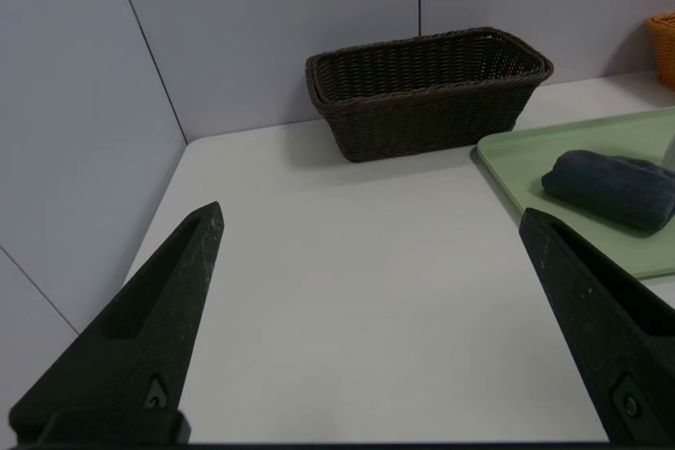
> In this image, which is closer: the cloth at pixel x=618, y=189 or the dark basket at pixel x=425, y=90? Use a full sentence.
Between the cloth at pixel x=618, y=189 and the dark basket at pixel x=425, y=90, the one more in the foreground is the cloth.
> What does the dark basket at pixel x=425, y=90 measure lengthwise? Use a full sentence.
Based on the photo, the length of the dark basket at pixel x=425, y=90 is estimated at 0.280 meters.
